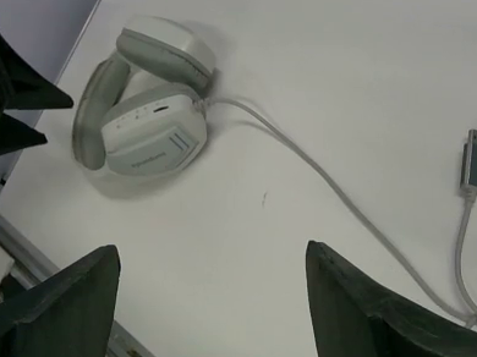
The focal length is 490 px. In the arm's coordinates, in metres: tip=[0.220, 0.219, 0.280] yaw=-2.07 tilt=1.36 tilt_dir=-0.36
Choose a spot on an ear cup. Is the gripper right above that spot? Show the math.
Ear cup: pixel (151, 54)
Spot straight below the gripper: (423, 346)
Error right in the image ≈ -0.187 m
Error up in the image ≈ 0.285 m
Image right, in the arm's axes = (cos(yaw), sin(yaw)) = (cos(-2.07), sin(-2.07)) = (-0.479, -0.878)
Image up, in the arm's axes = (-sin(yaw), cos(yaw)) = (0.878, -0.479)
Move = error right × image right + error up × image up = -0.187 × (-0.479, -0.878) + 0.285 × (0.878, -0.479) = (0.340, 0.028) m
New position = tip + move = (0.220, 0.219) + (0.340, 0.028) = (0.560, 0.247) m
Length of the move = √(0.340² + 0.028²) = 0.341 m
Lined up (within 0.02 m)? 0.341 ≥ 0.02, so no
